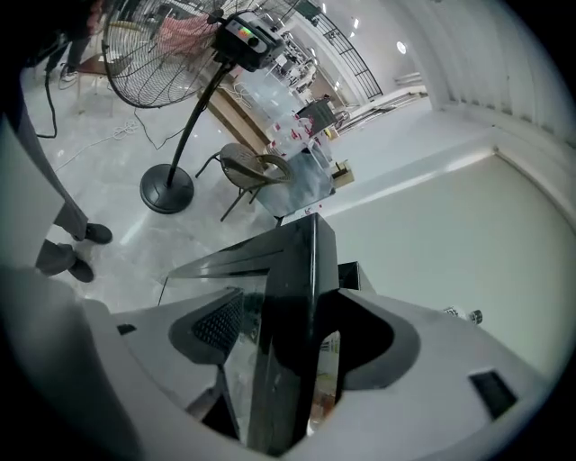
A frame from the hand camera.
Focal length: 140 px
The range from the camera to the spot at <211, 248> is 1.0 m.
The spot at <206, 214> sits 1.0 m from the camera.
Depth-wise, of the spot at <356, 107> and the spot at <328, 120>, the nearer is the spot at <328, 120>.
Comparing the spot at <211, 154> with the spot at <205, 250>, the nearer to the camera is the spot at <205, 250>.
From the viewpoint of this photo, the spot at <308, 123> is 1.9 m away.
